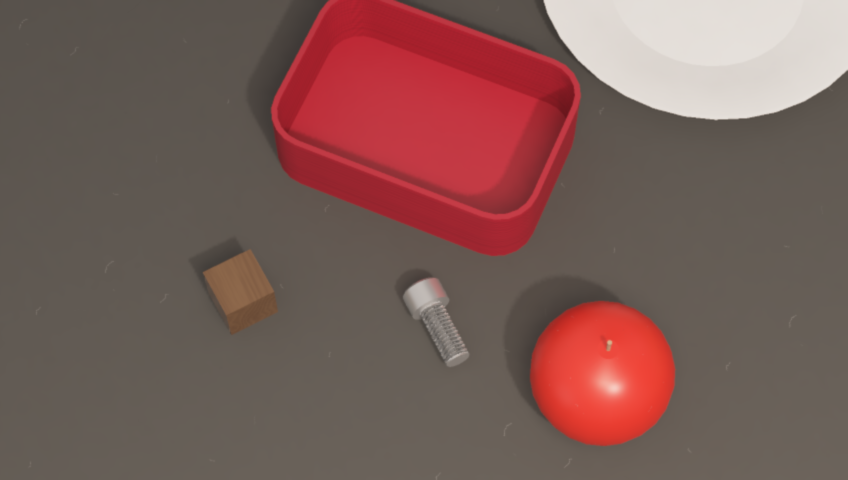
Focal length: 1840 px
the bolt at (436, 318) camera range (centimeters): 110.8
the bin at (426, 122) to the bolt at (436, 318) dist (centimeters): 14.4
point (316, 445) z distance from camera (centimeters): 109.5
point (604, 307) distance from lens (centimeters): 105.8
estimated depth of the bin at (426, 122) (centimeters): 118.3
